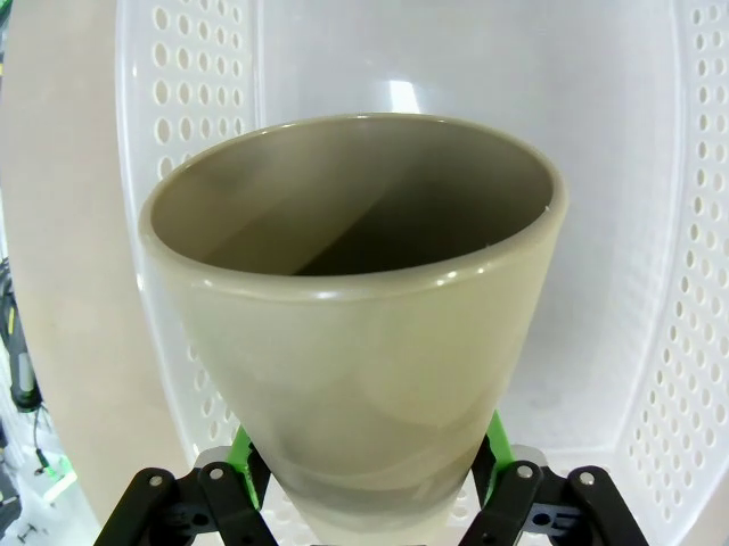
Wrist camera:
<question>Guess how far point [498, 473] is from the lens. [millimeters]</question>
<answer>106 millimeters</answer>
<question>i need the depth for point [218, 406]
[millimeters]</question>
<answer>145 millimeters</answer>
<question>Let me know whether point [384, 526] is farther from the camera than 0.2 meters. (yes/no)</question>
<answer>No</answer>
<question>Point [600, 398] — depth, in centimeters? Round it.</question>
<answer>18 centimeters</answer>
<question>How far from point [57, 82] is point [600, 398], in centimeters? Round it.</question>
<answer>35 centimeters</answer>
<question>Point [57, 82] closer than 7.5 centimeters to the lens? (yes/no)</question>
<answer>No</answer>
